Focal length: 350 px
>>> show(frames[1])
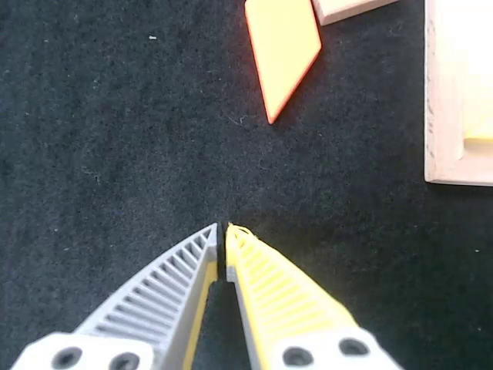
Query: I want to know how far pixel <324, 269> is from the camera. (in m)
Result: Roughly 0.129 m.
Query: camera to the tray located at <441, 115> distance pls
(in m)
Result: Roughly 0.129 m.
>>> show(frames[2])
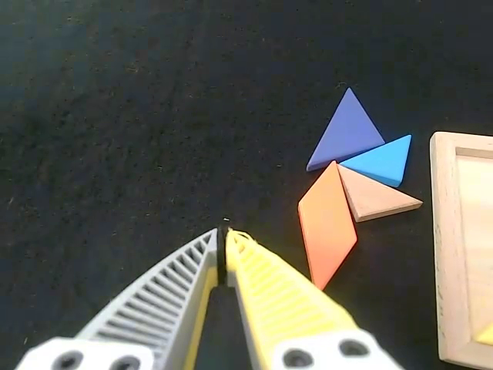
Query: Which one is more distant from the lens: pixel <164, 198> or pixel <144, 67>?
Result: Pixel <144, 67>.
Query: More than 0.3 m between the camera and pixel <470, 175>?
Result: No.
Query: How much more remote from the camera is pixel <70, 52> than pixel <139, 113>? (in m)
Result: Roughly 0.037 m.
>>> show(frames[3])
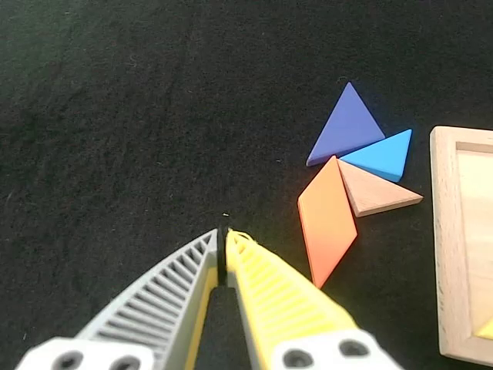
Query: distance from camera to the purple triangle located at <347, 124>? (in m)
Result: Roughly 0.202 m.
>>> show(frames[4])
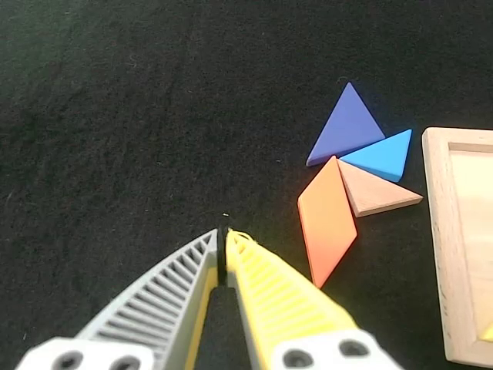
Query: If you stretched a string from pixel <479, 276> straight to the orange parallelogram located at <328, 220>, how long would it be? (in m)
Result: Roughly 0.072 m.
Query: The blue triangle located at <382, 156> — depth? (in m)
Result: Roughly 0.189 m.
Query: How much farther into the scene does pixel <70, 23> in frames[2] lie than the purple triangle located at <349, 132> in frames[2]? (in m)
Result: Roughly 0.087 m.
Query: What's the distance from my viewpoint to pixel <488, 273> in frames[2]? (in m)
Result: Roughly 0.163 m.
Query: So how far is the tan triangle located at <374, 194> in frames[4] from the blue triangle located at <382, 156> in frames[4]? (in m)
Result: Roughly 0.024 m.
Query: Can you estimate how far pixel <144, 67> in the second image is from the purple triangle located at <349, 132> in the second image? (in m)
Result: Roughly 0.152 m.
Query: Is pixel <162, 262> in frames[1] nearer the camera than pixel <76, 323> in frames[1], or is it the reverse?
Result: Pixel <162, 262> in frames[1].
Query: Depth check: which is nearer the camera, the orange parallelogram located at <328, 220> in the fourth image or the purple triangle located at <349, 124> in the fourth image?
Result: The orange parallelogram.
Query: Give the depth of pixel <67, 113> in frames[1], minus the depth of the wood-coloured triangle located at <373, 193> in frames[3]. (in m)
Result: -0.038 m.
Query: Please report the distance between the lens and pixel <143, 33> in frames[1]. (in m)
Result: Roughly 0.143 m.
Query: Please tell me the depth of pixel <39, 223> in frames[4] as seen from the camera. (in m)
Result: Roughly 0.196 m.
